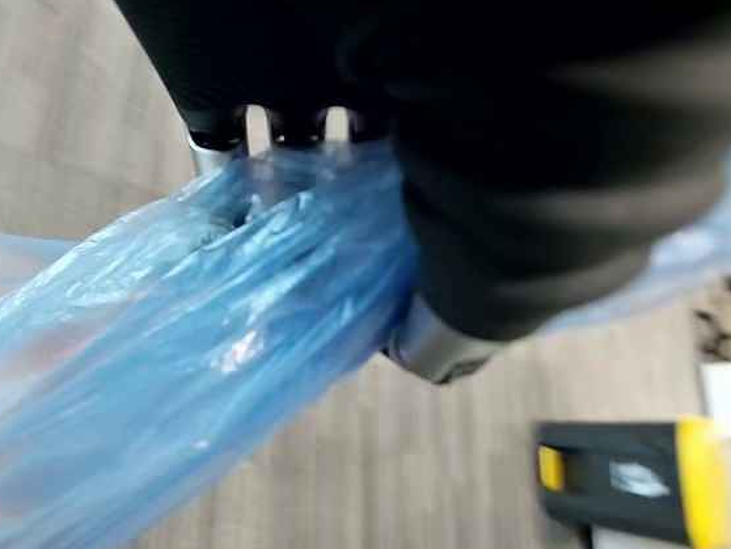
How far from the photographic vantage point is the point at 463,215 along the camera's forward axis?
6.1 centimetres

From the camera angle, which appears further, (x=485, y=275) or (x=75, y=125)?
(x=75, y=125)

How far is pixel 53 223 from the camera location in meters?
0.537

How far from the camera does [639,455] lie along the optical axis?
3.485 feet

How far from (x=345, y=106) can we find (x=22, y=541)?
11.6 cm

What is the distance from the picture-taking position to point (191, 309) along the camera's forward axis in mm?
95

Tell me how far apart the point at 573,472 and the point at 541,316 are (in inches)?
51.90

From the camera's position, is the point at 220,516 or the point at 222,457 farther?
the point at 220,516

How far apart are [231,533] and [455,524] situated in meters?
0.537

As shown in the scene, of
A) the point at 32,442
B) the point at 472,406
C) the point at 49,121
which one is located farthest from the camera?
the point at 472,406

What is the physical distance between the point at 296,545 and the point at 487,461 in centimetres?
54.2

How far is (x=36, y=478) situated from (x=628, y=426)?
133.6 cm

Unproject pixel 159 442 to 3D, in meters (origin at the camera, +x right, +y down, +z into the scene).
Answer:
(-0.046, 0.038, 0.092)

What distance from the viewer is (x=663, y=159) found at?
0.048 m

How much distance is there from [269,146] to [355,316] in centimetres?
5.9

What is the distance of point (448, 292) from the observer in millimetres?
77

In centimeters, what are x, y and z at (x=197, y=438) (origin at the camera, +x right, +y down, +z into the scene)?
(-3.9, 3.8, 9.5)

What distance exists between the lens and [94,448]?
0.288ft

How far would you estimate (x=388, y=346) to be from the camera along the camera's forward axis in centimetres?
11.8

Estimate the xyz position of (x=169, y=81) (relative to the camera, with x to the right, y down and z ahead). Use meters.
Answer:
(-0.043, -0.042, 0.091)

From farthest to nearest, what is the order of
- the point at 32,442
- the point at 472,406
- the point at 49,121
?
the point at 472,406 → the point at 49,121 → the point at 32,442

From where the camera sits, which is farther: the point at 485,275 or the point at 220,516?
the point at 220,516

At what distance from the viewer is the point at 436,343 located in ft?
0.301
